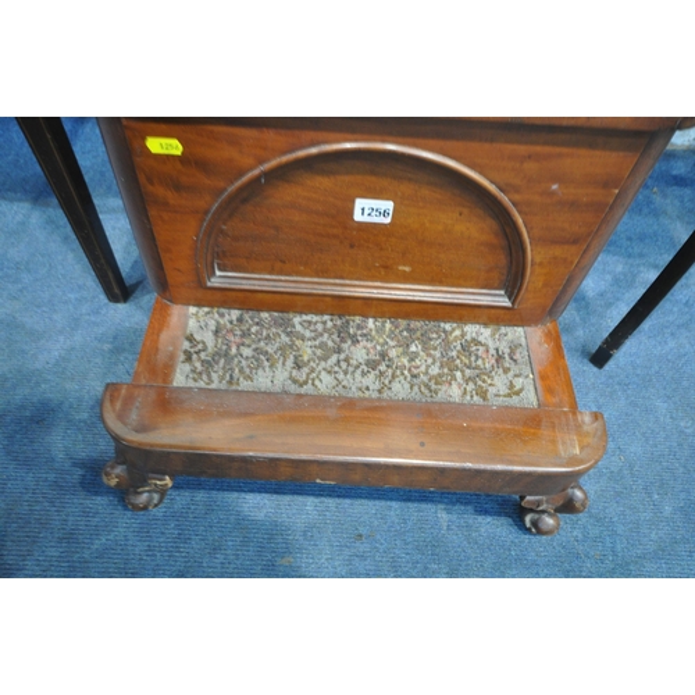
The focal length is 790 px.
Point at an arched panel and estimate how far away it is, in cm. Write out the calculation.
Position in the image: (366, 228)
Edge pixels: (205, 223), (527, 236)
Apparent size = sqrt((527 - 205)**2 + (236 - 223)**2) = 322 px
Real size ~ 28.4 cm
Depth = focal length * real size / apparent size = 790 * 28.4 / 322 = 69.7 cm
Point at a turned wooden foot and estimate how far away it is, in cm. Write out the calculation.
Position in the image: (138, 485)
Edge pixels: (102, 473), (164, 496)
Apparent size = sqrt((164 - 102)**2 + (496 - 473)**2) = 66 px
Real size ~ 6.7 cm
Depth = focal length * real size / apparent size = 790 * 6.7 / 66 = 80.2 cm
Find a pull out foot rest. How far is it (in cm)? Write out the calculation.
Position in the image: (348, 424)
Edge pixels: (102, 407), (602, 441)
Apparent size = sqrt((602 - 102)**2 + (441 - 407)**2) = 501 px
Real size ~ 43.5 cm
Depth = focal length * real size / apparent size = 790 * 43.5 / 501 = 68.6 cm
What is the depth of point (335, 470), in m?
0.69
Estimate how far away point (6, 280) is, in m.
1.04
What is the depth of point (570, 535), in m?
0.87
